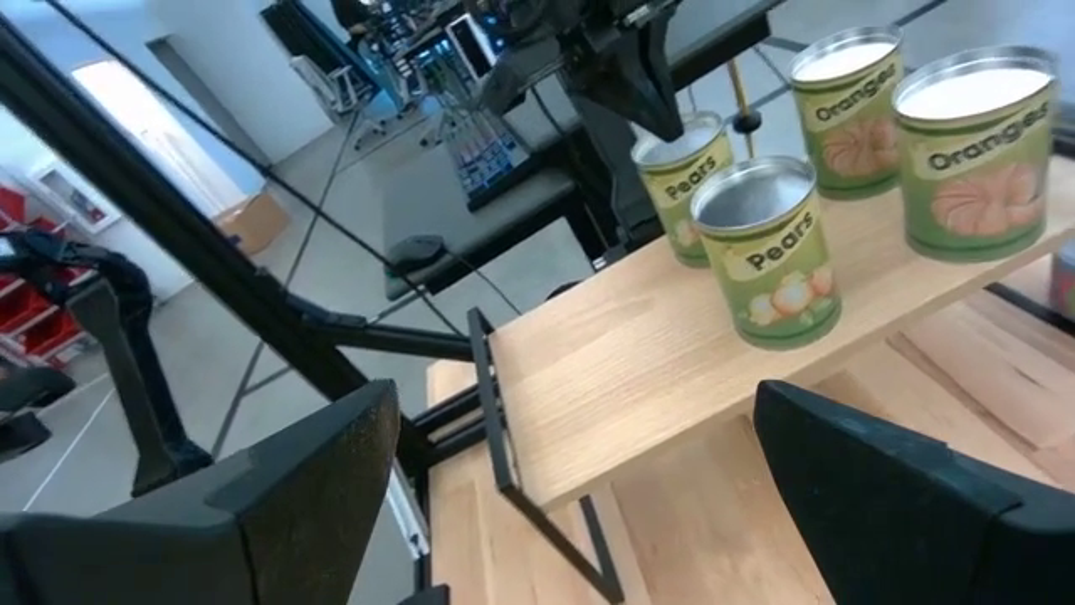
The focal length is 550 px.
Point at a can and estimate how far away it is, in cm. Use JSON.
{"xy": [756, 204], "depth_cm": 29.7}
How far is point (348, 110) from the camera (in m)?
5.208
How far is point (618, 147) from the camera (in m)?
0.529
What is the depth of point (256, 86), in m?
4.966
